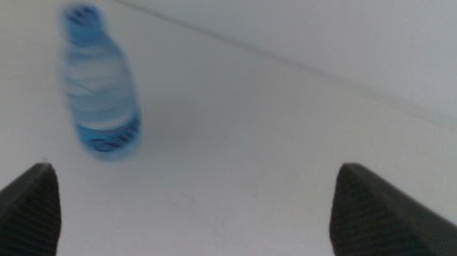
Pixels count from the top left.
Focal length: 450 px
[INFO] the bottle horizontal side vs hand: left
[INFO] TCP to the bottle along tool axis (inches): 9.0
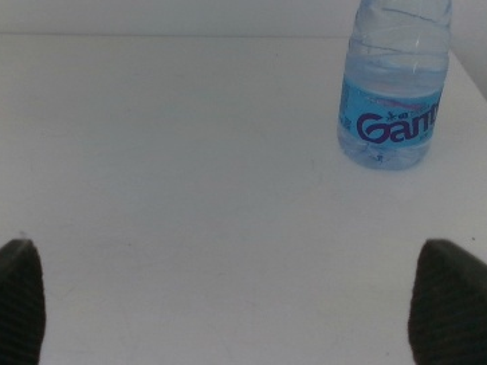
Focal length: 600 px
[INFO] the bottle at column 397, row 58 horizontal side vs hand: right
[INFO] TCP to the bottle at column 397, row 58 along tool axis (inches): 11.1
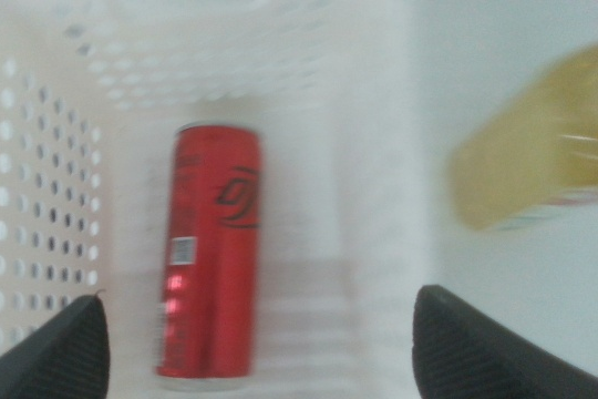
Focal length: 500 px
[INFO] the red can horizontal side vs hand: left
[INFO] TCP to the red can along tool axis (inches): 5.2
